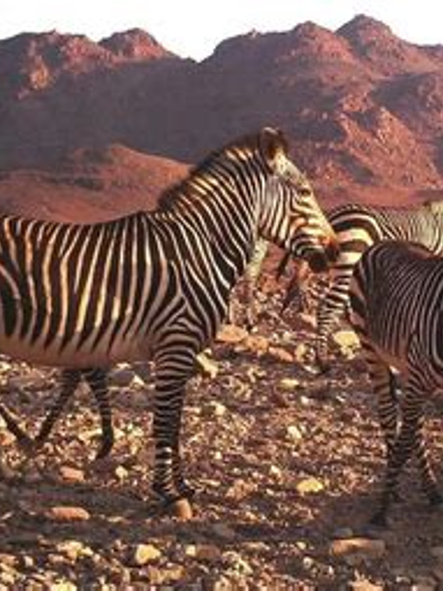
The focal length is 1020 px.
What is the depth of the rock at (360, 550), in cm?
691.0
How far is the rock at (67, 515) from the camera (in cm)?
726.2
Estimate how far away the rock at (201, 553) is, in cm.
667.2
